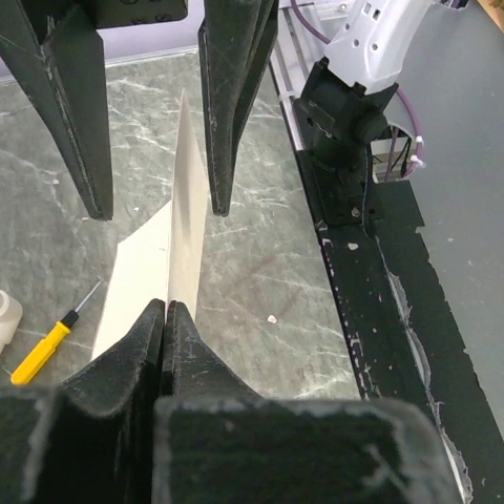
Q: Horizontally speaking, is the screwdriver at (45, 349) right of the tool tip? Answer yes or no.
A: no
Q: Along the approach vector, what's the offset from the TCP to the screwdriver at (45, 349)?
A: about 15.0 cm
